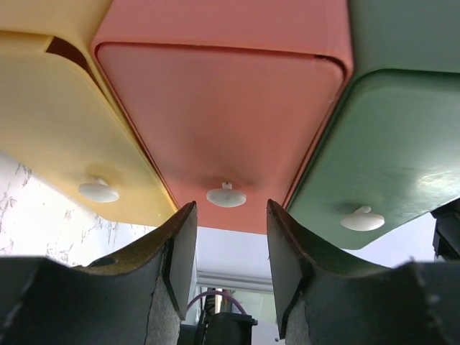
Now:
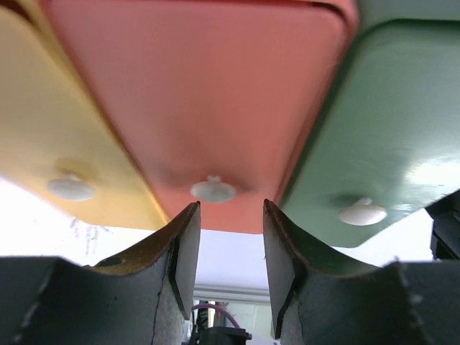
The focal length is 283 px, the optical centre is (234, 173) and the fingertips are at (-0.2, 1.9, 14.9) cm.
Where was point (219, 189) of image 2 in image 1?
[231, 195]
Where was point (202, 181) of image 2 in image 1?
[216, 188]
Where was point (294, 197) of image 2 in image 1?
[299, 203]
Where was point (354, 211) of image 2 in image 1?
[355, 218]
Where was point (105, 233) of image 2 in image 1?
[124, 224]
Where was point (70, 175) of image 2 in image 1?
[98, 180]
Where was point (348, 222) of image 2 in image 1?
[349, 228]
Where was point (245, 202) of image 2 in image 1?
[254, 206]
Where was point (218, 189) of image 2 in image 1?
[231, 195]
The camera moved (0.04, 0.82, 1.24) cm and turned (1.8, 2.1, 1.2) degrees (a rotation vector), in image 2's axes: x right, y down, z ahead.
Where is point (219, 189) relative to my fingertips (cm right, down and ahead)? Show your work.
Match in image 1: (231, 195)
Lens distortion: small
With the camera's turn undone = (231, 195) rotated by (-1.8, -2.1, -1.2) degrees = (221, 204)
Shift in y = 204 - 189 = 15 px
Pixels from centre = 204 - 173 = 31 px
Depth = (focal length × move down - pixels from centre × move ahead) / shift = (283 × 0.82 - 31 × 1.24) / 15 = (232.06 - 38.44) / 15 = 193.62 / 15 = 12.9 cm
Right of the camera = (x - centre x) × depth / focal length = (219 - 234) × 12.9 / 283 = -0.7 cm
Down from the camera = (y - centre y) × depth / focal length = (189 - 173) × 12.9 / 283 = 0.7 cm
From the fingertips = (right, down, depth) - fingertips = (-0.7, 0.7, 12.9) - (-0.2, 1.9, 14.9) = (-0.5, -1.2, -2.0) cm
Between the fingers? no
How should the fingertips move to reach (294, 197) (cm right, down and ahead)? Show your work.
Match in image 1: (299, 203)
Lens distortion: small
With the camera's turn undone = (299, 203) rotated by (-1.8, -2.1, -1.2) degrees = (289, 210)
Shift in y = 210 - 197 = 13 px
Pixels from centre = 210 - 173 = 37 px
Depth = (focal length × move down - pixels from centre × move ahead) / shift = (283 × 0.82 - 37 × 1.24) / 13 = (232.06 - 45.88) / 13 = 186.18 / 13 = 14.3 cm
Right of the camera = (x - centre x) × depth / focal length = (294 - 234) × 14.3 / 283 = 3.0 cm
Down from the camera = (y - centre y) × depth / focal length = (197 - 173) × 14.3 / 283 = 1.2 cm
From the fingertips = (right, down, depth) - fingertips = (3.0, 1.2, 14.3) - (-0.2, 1.9, 14.9) = (3.2, -0.7, -0.6) cm
Between the fingers? maybe
